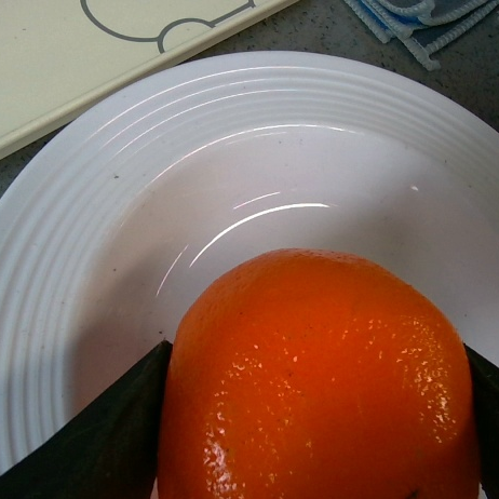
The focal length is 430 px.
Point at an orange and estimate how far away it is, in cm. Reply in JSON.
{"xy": [320, 391], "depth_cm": 7.6}
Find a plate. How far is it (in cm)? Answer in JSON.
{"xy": [226, 159], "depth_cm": 15.0}
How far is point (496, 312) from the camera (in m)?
0.159
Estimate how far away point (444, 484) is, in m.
0.076
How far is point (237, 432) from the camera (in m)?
0.074
